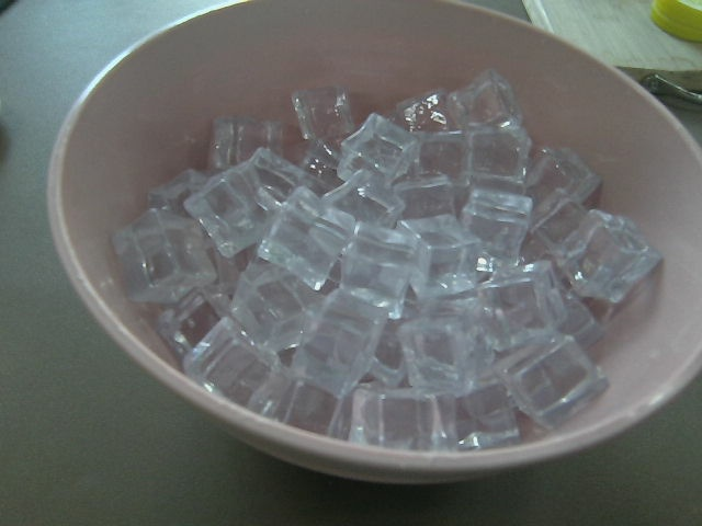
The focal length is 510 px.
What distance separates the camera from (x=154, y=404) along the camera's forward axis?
7.90 inches

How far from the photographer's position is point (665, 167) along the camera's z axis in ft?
0.64

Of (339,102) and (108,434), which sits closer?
(108,434)

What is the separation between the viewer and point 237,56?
0.22 meters

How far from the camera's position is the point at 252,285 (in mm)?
178

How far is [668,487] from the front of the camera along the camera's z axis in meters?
0.20

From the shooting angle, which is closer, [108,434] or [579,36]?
[108,434]

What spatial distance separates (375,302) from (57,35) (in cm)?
32.7

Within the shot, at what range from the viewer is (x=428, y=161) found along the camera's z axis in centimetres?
22.1

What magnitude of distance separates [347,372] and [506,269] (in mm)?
71

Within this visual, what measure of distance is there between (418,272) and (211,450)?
10.2 centimetres

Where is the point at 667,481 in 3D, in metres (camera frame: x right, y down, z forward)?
(0.124, 0.085, 0.199)

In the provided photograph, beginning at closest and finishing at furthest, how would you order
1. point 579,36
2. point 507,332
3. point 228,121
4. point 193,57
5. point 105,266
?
point 105,266 → point 507,332 → point 193,57 → point 228,121 → point 579,36

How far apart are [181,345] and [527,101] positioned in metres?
0.18

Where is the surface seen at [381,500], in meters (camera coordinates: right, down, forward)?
(0.011, 0.085, 0.185)

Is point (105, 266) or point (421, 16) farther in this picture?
point (421, 16)

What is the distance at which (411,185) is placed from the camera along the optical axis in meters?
0.21

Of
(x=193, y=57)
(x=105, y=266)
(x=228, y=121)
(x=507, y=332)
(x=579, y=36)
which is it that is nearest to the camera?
(x=105, y=266)

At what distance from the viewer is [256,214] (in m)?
0.19

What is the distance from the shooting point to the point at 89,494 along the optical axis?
179 mm

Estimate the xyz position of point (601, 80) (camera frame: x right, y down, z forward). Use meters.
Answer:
(0.105, -0.078, 0.213)

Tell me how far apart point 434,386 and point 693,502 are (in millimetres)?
121

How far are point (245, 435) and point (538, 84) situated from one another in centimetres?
19.6
